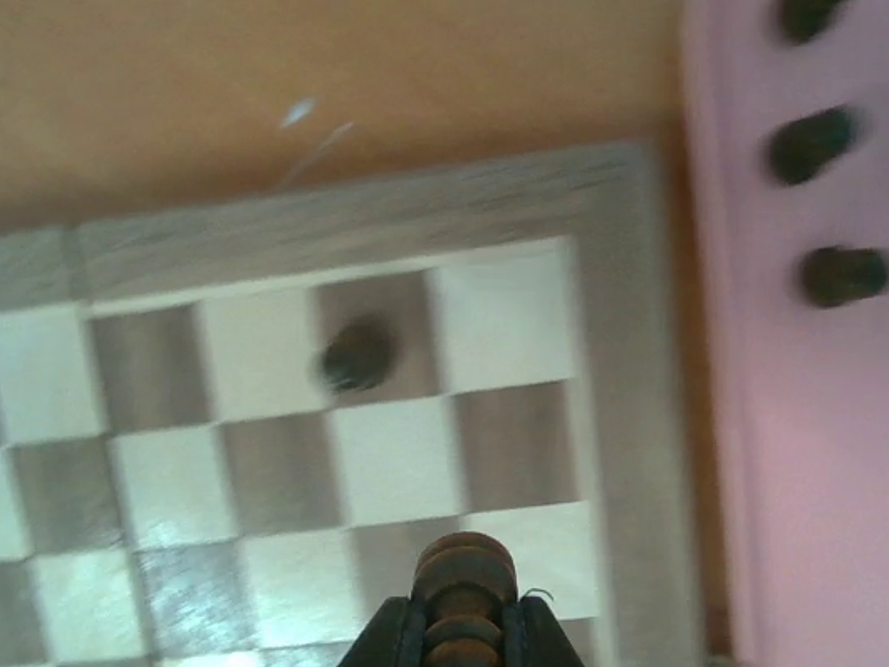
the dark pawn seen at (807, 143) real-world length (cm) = 2.3
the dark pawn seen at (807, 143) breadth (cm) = 1.3
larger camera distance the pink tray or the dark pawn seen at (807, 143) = pink tray
